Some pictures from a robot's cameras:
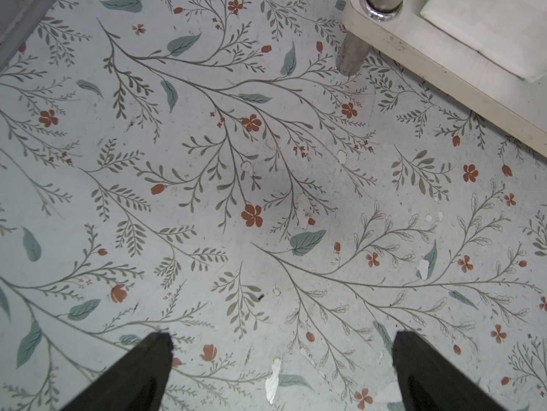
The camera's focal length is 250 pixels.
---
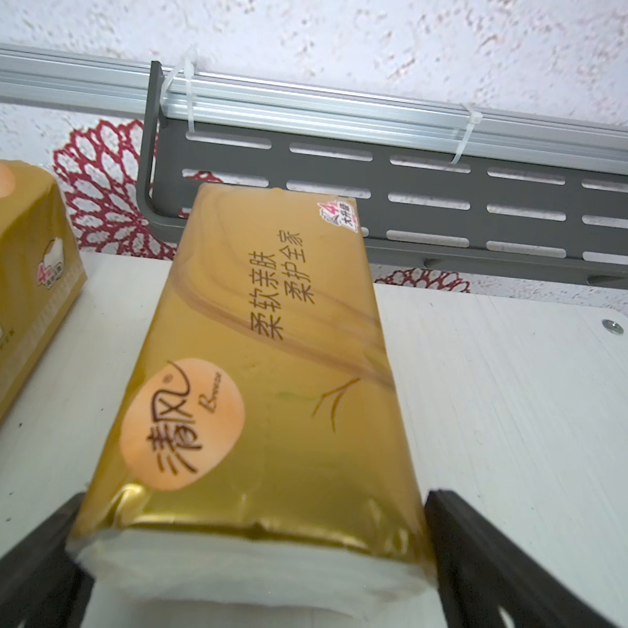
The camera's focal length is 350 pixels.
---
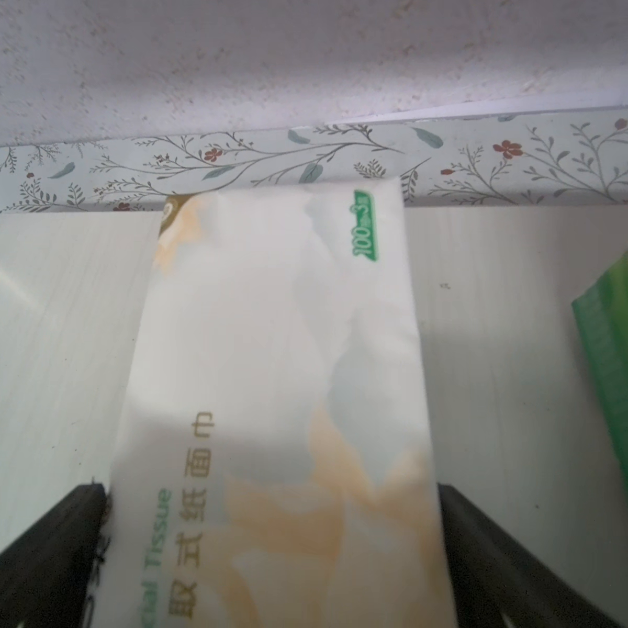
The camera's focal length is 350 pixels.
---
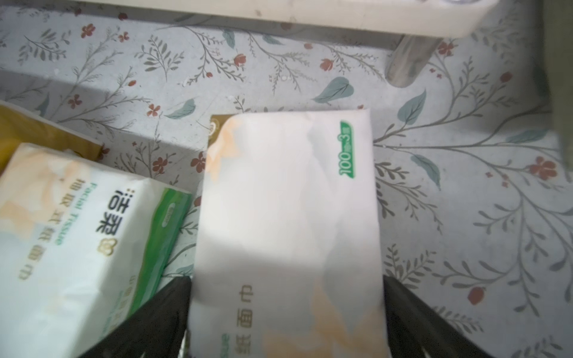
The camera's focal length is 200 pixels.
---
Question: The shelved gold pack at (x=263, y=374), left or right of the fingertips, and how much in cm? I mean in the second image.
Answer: left 0.3 cm

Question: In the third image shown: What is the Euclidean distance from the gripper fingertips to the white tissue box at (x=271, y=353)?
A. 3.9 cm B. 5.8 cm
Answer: A

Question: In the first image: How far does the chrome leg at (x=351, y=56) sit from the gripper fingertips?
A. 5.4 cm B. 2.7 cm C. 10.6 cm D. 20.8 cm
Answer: D

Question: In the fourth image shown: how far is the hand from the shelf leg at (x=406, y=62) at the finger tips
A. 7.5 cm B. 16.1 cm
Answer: B

